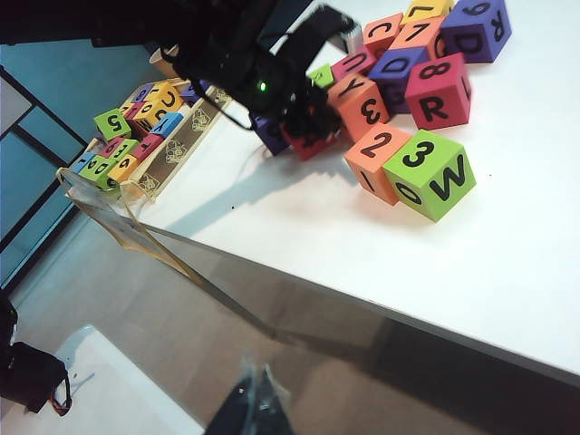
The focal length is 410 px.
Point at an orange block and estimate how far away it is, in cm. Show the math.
Pixel: (380, 149)
Edge pixels: (368, 190), (381, 123)
Apparent span = √((381 − 368)² + (190 − 123)²) = 68 px
True span ≈ 6.6 cm
Depth = focal length × true span ÷ apparent span = 410 × 6.6 ÷ 68 = 39.8 cm
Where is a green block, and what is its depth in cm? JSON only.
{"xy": [428, 173], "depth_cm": 33.7}
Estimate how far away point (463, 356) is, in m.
0.983
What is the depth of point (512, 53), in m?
0.446
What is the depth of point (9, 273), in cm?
247.2
